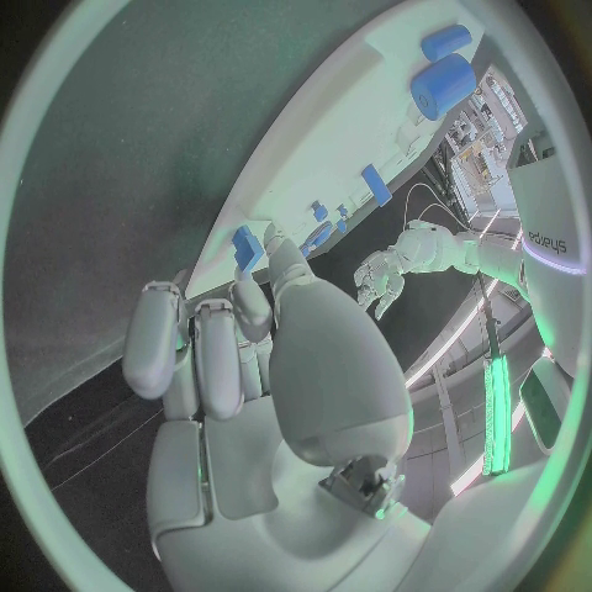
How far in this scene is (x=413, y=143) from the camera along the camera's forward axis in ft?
0.434

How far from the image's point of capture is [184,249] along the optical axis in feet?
0.350

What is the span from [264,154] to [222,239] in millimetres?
65

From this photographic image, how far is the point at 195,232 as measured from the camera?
0.101m

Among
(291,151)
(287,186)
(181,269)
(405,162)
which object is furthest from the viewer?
(405,162)

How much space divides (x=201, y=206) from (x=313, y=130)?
73 mm

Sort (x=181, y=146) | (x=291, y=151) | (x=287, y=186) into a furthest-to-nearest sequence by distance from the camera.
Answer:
1. (x=287, y=186)
2. (x=291, y=151)
3. (x=181, y=146)

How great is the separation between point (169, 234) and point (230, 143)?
0.057 meters

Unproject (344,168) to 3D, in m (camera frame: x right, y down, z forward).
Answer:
(0.047, -0.088, 0.122)

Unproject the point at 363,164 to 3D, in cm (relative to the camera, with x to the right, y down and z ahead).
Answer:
(7.2, -10.3, 13.5)

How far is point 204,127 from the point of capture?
50mm

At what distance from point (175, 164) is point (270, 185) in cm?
5.1

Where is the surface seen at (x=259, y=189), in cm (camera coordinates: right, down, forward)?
(-1.8, -5.0, 8.8)

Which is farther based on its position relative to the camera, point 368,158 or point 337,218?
point 337,218

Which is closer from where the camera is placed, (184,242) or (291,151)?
(291,151)

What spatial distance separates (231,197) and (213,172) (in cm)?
2.1

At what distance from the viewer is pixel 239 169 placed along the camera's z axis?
0.084 meters

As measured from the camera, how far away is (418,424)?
1.848m

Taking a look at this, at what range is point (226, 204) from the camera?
0.097 m

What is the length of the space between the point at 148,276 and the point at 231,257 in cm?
8.2

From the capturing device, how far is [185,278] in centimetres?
13.7

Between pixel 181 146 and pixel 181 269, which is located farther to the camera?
pixel 181 269

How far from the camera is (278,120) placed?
6.8 cm
